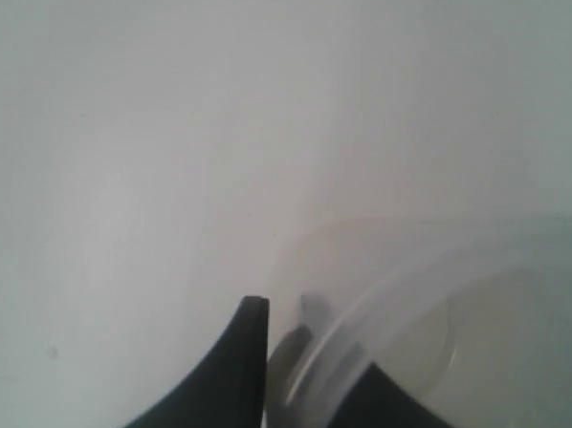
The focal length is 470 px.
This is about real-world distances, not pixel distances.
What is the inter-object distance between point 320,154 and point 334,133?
0.042 ft

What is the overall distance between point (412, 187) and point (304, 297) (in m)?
0.078

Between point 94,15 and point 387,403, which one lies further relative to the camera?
point 94,15

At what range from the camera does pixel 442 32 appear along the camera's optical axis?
0.243 metres

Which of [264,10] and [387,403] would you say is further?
[264,10]

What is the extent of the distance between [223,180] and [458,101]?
0.417ft

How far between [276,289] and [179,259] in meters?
0.050

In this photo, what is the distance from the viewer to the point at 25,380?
0.736ft

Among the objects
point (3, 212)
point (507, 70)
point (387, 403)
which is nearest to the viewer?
point (387, 403)

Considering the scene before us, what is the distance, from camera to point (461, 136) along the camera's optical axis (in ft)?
0.799

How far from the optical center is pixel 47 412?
22.5cm

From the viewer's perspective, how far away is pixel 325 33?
238 mm

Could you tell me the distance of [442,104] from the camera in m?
0.243

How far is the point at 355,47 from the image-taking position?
0.239 metres

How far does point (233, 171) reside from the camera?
0.765ft

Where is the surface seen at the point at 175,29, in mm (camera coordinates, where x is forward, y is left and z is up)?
(231, 55, 92)

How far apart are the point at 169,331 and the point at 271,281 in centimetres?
5.5

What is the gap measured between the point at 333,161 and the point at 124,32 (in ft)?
0.397

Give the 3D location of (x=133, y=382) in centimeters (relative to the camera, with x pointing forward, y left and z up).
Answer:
(22.9, 7.3, -8.1)

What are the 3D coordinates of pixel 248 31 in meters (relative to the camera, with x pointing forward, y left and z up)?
(0.234, 0.019, 0.092)

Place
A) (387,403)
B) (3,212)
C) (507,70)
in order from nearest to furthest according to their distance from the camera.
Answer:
1. (387,403)
2. (3,212)
3. (507,70)

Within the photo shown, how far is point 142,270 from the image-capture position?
22.9cm

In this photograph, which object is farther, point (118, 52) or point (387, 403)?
point (118, 52)
